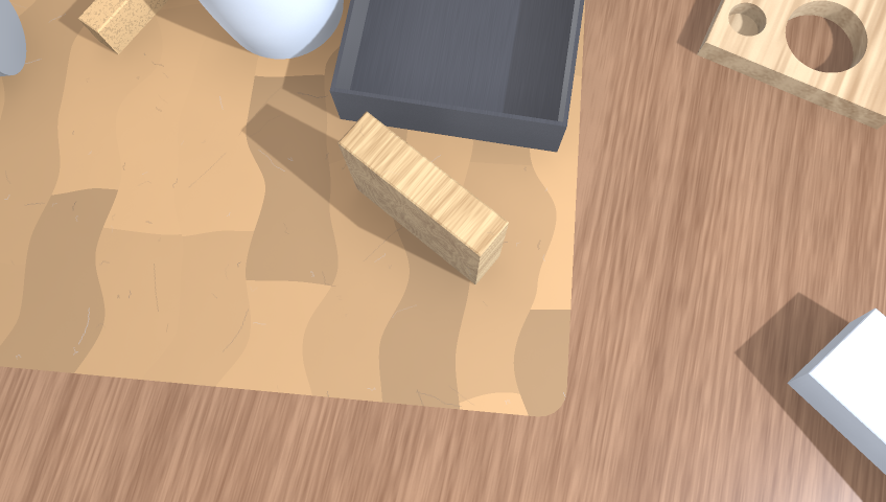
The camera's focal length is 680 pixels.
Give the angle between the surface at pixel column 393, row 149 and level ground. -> 0 degrees.
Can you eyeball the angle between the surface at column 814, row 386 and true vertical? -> 1 degree.
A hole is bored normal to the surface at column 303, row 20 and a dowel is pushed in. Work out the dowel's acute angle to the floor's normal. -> 84 degrees.
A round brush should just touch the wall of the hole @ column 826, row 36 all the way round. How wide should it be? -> 4.6 cm.
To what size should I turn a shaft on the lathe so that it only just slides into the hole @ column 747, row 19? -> 2.2 cm.
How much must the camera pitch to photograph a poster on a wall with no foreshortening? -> 76 degrees.
